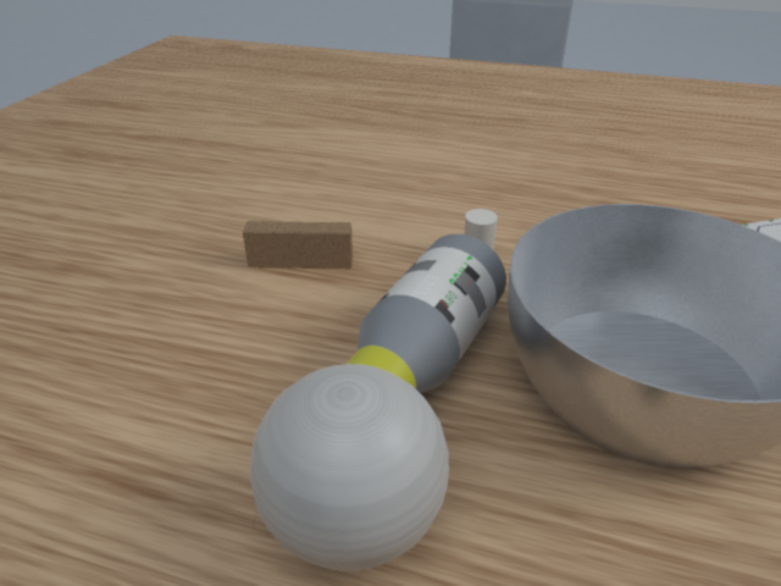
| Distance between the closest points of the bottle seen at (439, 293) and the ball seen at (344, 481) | 0.006 meters |
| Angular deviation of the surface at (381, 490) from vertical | 38° |
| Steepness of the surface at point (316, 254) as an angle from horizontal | 90° |
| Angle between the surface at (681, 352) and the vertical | 90° |
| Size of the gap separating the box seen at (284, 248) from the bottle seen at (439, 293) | 0.049 meters |
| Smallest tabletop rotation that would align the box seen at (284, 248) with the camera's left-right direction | 1° |
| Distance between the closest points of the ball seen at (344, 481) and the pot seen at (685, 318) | 0.050 meters |
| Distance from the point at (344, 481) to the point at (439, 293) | 0.113 meters |
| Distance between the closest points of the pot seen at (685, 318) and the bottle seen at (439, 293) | 0.011 meters |
